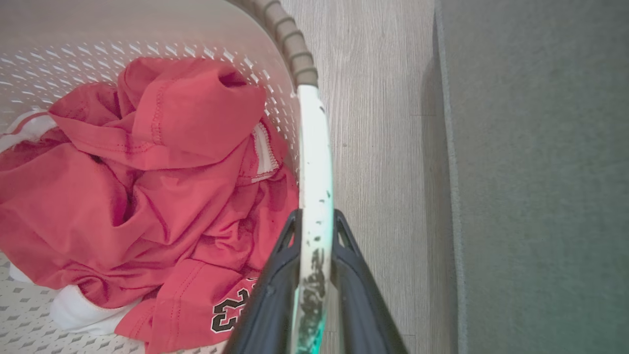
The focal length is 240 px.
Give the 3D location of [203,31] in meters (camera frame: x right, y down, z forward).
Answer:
(-0.060, -0.078, 0.130)

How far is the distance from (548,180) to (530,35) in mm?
83

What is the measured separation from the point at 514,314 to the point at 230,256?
190 mm

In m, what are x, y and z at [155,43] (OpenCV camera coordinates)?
(-0.094, -0.079, 0.143)

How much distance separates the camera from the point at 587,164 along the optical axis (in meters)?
0.104

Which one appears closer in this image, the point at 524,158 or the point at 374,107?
the point at 524,158

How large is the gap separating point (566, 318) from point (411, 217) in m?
0.242

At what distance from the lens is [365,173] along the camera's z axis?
0.367 metres

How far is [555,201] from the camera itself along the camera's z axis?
119 mm

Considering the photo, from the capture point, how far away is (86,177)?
172 mm

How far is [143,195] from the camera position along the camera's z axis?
0.564 ft

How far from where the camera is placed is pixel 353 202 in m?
0.359

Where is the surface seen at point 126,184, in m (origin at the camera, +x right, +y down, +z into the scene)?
(-0.139, 0.007, 0.178)

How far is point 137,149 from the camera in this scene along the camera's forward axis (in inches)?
6.25

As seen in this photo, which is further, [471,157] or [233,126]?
[471,157]

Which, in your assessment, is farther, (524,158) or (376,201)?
(376,201)

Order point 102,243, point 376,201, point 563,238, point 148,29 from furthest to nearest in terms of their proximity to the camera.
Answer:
1. point 376,201
2. point 102,243
3. point 148,29
4. point 563,238

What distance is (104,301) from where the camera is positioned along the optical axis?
177 mm

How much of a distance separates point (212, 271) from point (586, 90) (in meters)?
0.239

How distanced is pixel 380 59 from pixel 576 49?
329 mm

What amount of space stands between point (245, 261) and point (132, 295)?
0.087 metres

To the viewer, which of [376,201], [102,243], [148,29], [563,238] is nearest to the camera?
[563,238]

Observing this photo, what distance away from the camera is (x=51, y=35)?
0.451 ft
